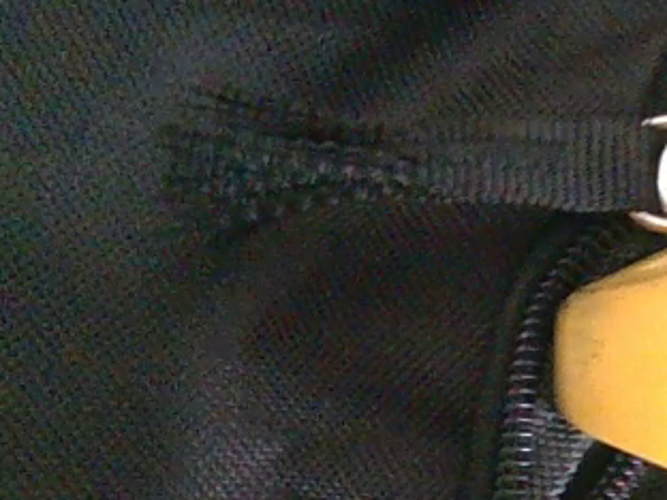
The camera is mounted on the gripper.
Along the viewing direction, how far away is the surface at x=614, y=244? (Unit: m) 0.091 m
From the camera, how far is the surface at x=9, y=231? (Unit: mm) 98 mm
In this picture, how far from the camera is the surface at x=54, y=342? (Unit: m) 0.098 m
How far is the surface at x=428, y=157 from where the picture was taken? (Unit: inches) 3.6 in
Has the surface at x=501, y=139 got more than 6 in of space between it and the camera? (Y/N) N
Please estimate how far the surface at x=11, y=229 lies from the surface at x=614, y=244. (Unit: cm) 6.7 cm
